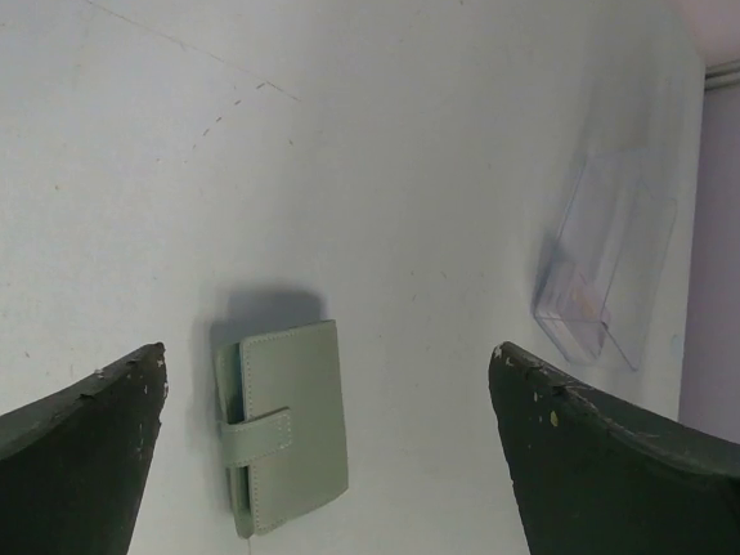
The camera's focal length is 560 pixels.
range to point 161,32 ... 10.1 inches
camera-to-point 370,54 distance ... 14.1 inches
point 140,155 distance to camera ... 9.9 inches
